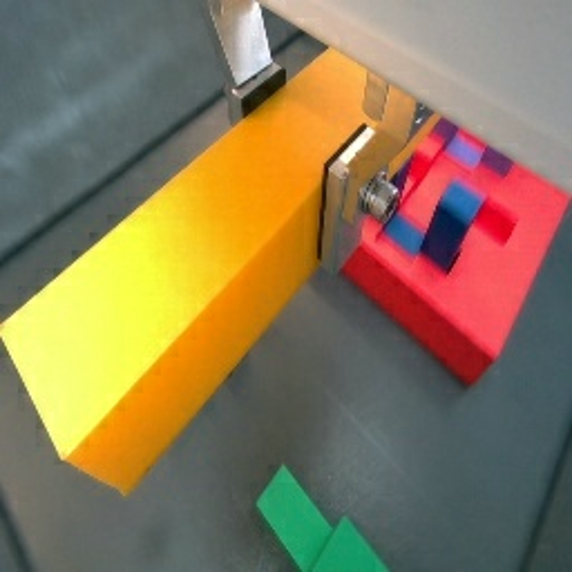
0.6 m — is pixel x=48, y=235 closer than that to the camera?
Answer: Yep
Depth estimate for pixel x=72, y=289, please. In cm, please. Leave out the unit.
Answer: 11.1
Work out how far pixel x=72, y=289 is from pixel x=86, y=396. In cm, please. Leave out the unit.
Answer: 3.0
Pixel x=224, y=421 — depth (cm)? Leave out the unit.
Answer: 33.1
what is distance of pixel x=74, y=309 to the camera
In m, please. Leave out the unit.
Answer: 0.108
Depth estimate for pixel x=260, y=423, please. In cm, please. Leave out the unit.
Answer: 32.9
